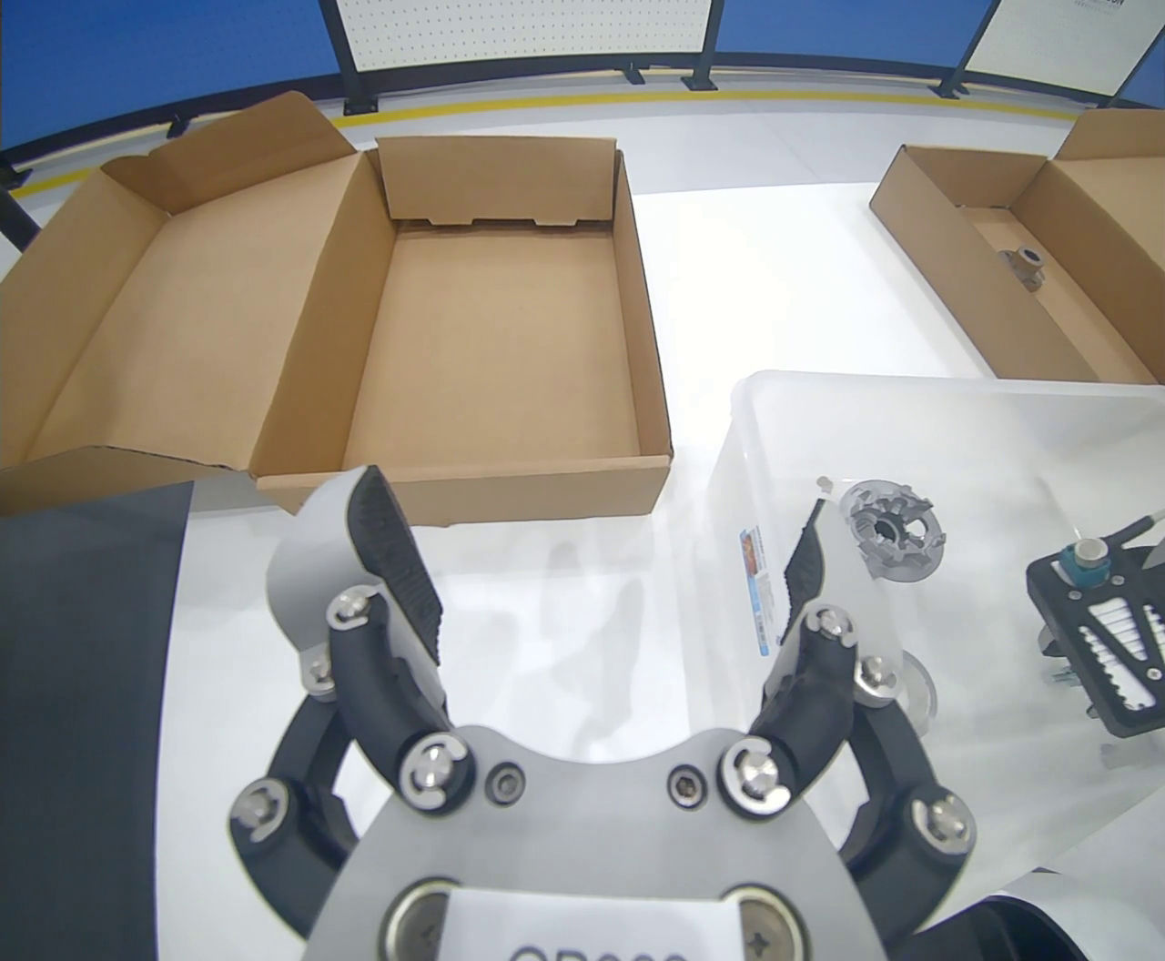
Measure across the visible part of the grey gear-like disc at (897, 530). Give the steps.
True size ~ 5.8 cm
Opposite edges: (874, 480), (920, 580)
Size in the image = sqrt((920 - 874)**2 + (580 - 480)**2) = 110 px
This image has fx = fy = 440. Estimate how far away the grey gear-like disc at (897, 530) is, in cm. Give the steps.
Depth = focal length * true size / size in the image = 440 * 5.8 / 110 = 23.2 cm
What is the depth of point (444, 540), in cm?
27.7
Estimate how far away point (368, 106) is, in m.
1.400
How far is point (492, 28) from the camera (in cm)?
128.8
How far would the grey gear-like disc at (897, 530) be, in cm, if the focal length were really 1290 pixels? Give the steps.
Depth = focal length * true size / size in the image = 1290 * 5.8 / 110 = 68.0 cm
